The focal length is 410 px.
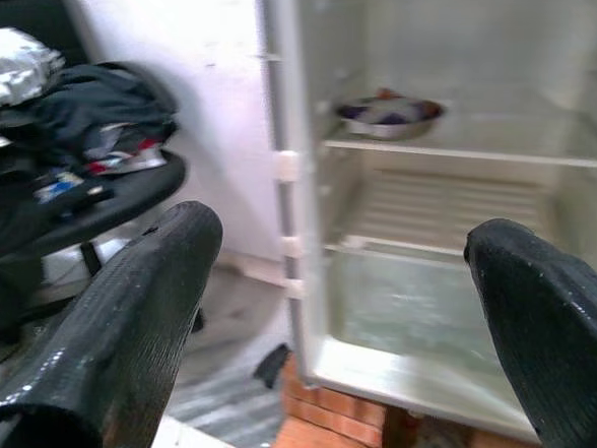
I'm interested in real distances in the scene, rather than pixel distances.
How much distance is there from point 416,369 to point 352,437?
0.205 meters

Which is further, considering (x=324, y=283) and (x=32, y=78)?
(x=32, y=78)

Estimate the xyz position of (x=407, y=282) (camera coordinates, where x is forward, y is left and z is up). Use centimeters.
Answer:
(63.9, -17.0, -9.2)

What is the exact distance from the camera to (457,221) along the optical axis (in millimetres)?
644

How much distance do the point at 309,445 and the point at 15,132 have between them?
0.843 m

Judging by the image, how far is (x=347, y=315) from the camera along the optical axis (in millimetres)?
735

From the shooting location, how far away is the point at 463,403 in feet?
2.138

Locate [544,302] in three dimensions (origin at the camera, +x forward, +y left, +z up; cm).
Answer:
(7.0, -4.2, -1.3)

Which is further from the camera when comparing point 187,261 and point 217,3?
point 217,3

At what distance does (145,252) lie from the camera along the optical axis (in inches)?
2.85

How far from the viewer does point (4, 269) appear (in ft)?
2.706

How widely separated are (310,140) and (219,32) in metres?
0.571

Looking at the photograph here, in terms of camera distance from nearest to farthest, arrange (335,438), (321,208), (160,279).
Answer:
(160,279) < (321,208) < (335,438)

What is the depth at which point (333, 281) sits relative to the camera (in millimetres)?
698

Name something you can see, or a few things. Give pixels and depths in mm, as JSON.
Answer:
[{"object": "metal bowl", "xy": [388, 114], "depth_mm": 554}]

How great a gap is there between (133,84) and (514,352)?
1048mm

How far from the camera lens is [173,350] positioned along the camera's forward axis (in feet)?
0.249

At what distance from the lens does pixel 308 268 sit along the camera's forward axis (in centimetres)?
60.0
